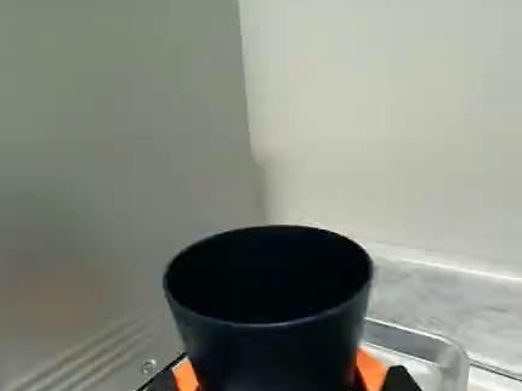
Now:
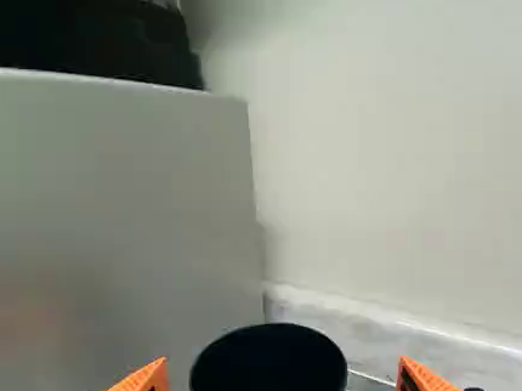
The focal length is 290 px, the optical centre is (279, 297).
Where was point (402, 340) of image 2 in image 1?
[413, 280]
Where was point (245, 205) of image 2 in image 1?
[234, 116]
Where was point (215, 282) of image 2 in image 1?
[200, 205]
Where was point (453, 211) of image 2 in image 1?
[479, 120]
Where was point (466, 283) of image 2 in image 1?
[489, 209]
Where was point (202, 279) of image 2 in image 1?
[183, 199]
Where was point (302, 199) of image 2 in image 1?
[301, 119]
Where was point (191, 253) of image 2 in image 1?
[168, 162]
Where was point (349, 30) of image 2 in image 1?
out of view
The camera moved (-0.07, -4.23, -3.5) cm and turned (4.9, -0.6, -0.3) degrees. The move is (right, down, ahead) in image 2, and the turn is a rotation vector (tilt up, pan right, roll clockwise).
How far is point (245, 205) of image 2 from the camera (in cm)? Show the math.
Match in image 1: (234, 116)
Lens distortion: small
Without the rotation = (234, 116) rotated by (-4.9, 0.6, 0.3) degrees = (240, 149)
Parallax in y = 149 - 205 = -56 px
Pixels from centre = 149 - 297 = -148 px
Depth = (focal length * move down - pixels from centre * move ahead) / parallax = (290 * (-4.23) - (-148) * (-3.5)) / (-56) = (-1226.7 - 518) / (-56) = -1744.7 / (-56) = 31.2 cm
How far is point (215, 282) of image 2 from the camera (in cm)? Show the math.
Match in image 1: (200, 205)
Lens distortion: small
Without the rotation = (200, 205) rotated by (-4.9, 0.6, 0.3) degrees = (205, 231)
Parallax in y = 231 - 282 = -51 px
Pixels from centre = 231 - 297 = -66 px
Depth = (focal length * move down - pixels from centre * move ahead) / parallax = (290 * (-4.23) - (-66) * (-3.5)) / (-51) = (-1226.7 - 231) / (-51) = -1457.7 / (-51) = 28.6 cm
